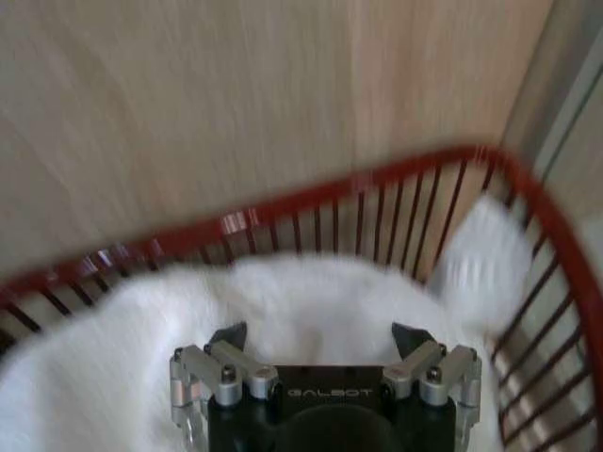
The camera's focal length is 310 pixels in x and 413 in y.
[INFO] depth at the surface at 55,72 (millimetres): 161
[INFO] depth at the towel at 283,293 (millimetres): 215
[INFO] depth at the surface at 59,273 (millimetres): 209
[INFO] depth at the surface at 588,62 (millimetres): 240
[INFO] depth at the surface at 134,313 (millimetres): 193
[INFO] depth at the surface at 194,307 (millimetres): 191
